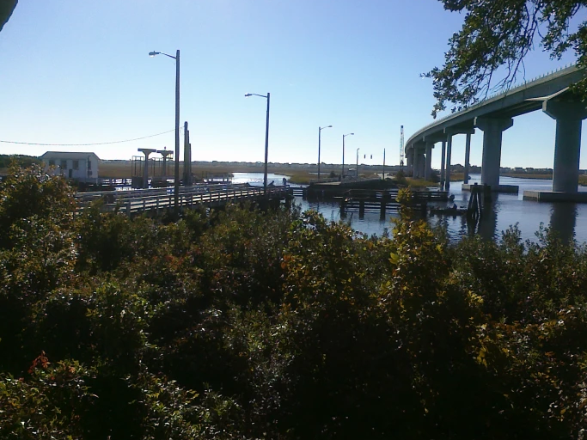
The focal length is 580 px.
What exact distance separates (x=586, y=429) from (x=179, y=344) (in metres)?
5.18

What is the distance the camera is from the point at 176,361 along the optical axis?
7.85 metres

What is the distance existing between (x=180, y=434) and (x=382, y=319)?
2.87 m

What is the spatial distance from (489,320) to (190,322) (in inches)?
179

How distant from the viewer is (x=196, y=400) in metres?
7.06

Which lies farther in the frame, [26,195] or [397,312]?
[26,195]

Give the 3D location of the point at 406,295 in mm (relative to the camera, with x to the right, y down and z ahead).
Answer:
(1283, 857, 6629)

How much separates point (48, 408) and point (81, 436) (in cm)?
40

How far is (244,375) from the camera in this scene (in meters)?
7.47

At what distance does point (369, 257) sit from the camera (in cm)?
1057

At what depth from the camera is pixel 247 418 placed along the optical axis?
650 centimetres

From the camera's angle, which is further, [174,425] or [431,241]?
[431,241]

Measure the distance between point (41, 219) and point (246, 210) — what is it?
9.05 meters

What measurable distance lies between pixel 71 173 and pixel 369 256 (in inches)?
1733

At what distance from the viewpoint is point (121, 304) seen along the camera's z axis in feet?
22.0

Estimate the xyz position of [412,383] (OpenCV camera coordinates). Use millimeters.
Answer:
(1334, 1828, 6498)

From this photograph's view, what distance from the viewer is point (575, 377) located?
20.2ft

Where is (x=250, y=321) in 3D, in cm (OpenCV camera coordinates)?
(-68, 161, 919)

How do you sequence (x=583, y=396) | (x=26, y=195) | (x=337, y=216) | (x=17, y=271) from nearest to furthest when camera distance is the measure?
(x=583, y=396), (x=17, y=271), (x=26, y=195), (x=337, y=216)

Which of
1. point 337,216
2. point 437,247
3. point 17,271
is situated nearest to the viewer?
point 437,247

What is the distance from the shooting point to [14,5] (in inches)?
146

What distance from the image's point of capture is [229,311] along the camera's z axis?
9081 mm
